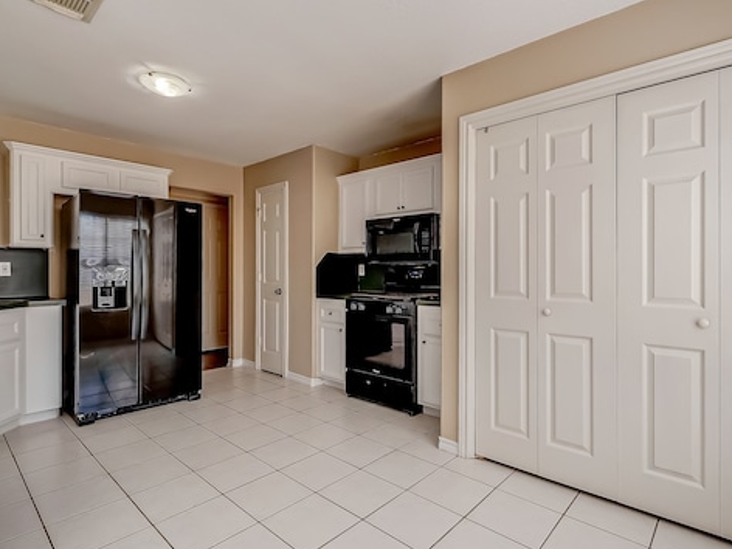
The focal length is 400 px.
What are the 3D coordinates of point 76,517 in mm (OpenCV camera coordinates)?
(-1381, 1159, 1941)

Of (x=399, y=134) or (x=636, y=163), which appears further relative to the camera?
(x=399, y=134)

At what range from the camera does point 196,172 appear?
4600 millimetres

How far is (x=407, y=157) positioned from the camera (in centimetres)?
424

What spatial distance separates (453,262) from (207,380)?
3137 millimetres

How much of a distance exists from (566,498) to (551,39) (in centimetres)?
247

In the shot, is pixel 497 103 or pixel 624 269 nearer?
pixel 624 269

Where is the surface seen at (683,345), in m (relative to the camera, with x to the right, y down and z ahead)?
(1.46, 0.32, 1.81)

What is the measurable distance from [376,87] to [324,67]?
1.45 ft

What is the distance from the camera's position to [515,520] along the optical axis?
1.90m

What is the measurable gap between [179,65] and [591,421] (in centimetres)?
318

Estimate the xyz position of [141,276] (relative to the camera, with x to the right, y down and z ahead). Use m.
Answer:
(-1.88, 0.02, 3.37)

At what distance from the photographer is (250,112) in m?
3.25

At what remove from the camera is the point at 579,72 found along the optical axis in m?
2.07

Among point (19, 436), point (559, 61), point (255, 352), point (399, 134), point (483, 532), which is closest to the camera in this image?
point (483, 532)

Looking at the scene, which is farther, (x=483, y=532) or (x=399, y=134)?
(x=399, y=134)

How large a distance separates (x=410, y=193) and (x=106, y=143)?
2.99 m

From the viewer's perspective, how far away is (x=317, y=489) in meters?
2.18

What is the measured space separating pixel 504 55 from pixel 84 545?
326cm

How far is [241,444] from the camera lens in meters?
2.74

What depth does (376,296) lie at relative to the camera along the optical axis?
366cm

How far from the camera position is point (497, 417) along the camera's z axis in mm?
2426

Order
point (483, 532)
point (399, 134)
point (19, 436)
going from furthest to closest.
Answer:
point (399, 134) → point (19, 436) → point (483, 532)
